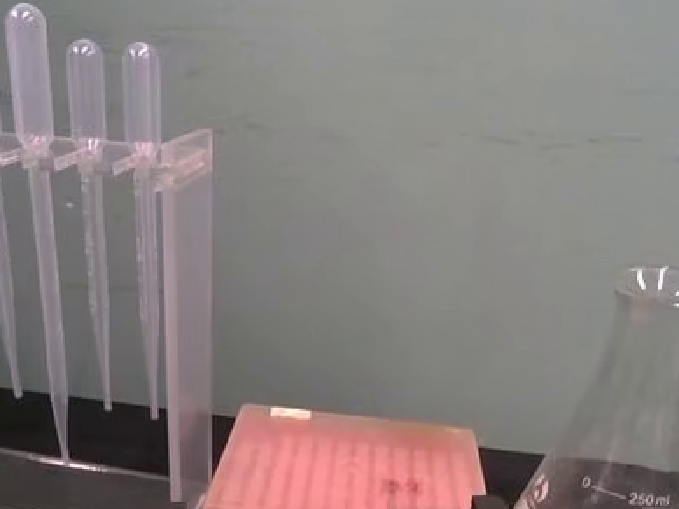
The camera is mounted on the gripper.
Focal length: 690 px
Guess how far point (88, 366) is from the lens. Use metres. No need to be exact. 0.77
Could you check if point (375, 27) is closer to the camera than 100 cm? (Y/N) Y
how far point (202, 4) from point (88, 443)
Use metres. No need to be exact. 0.43
